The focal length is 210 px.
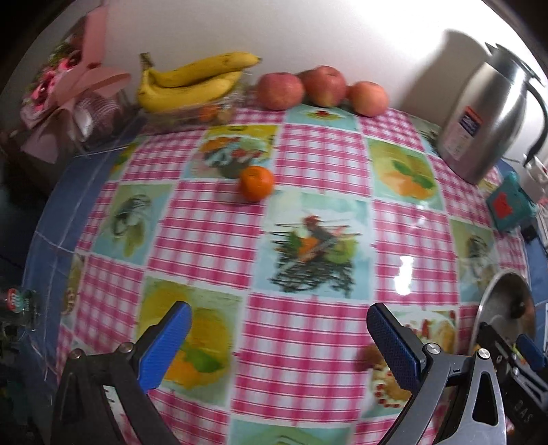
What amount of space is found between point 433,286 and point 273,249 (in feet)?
0.612

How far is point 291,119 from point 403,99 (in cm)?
24.9

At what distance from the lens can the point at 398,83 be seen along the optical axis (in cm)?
26.9

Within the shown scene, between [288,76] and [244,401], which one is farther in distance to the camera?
[288,76]

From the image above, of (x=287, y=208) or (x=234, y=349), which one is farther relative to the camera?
(x=287, y=208)

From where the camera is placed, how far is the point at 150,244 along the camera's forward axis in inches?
8.52

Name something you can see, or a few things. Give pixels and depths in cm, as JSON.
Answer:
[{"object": "tablecloth", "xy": [321, 151], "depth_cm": 26.0}]

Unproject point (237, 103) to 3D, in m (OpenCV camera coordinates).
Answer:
(-0.063, -0.218, 0.277)

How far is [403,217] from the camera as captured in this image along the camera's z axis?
0.724 feet

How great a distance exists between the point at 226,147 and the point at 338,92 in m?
0.209

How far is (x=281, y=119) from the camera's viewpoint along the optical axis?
294mm

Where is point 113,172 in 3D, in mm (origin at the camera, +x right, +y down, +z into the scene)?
(-287, -120, 272)

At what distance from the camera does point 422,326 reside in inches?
6.70

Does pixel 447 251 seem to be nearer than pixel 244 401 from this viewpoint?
No

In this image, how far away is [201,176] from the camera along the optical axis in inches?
9.86

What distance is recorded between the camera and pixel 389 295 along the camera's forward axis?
0.186m

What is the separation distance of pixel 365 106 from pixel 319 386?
39.4 cm

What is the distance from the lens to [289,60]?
0.278m
